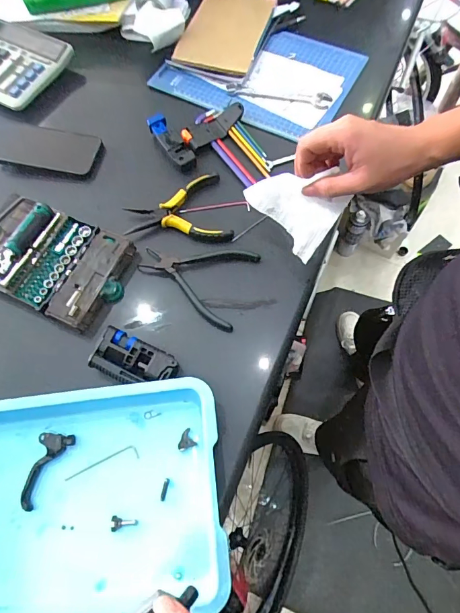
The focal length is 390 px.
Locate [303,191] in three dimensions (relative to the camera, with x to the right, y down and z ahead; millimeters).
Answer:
(81, -127, 424)

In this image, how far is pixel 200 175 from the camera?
58.3cm

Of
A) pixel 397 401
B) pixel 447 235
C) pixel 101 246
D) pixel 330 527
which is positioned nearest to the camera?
pixel 397 401

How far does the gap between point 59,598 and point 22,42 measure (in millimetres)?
830

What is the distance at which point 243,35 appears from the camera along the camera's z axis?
74.5 centimetres

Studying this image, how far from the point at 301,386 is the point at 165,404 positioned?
91.6cm

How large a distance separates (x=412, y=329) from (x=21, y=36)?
0.795m

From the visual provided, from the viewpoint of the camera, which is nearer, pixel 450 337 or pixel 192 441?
pixel 450 337

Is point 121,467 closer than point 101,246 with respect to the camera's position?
Yes

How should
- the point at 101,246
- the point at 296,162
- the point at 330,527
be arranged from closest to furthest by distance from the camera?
the point at 296,162
the point at 101,246
the point at 330,527

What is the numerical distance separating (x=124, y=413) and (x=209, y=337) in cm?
13.6

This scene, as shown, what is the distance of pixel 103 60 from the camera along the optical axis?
2.440 feet

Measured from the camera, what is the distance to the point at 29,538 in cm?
41.8

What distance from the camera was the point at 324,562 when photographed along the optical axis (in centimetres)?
114.0

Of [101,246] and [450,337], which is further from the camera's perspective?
[101,246]

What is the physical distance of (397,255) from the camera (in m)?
1.519

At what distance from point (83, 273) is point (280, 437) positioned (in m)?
0.667

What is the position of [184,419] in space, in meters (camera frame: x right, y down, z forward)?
(-0.053, 0.132, 0.452)

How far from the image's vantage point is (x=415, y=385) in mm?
322

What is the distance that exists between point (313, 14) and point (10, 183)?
2.049 ft

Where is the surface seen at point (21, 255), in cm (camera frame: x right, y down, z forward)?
(-27.8, -6.8, 51.5)

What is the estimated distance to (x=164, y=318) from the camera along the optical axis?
50.5 cm

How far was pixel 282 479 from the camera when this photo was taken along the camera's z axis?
117.1cm
